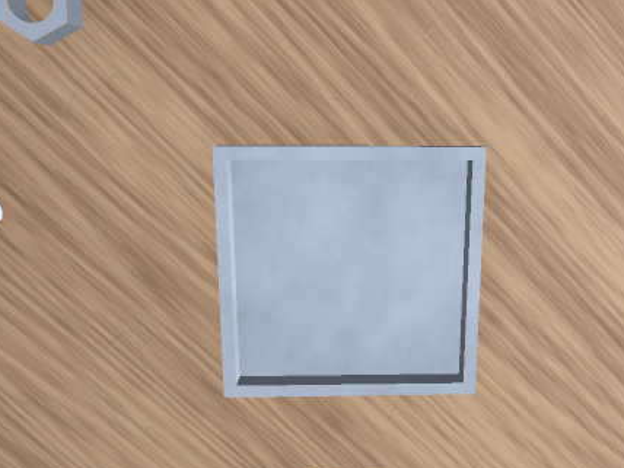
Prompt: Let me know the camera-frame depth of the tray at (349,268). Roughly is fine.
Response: 322 mm

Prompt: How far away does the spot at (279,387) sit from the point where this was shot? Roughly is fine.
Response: 323 mm

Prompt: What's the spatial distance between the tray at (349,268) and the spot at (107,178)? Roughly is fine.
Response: 131 mm

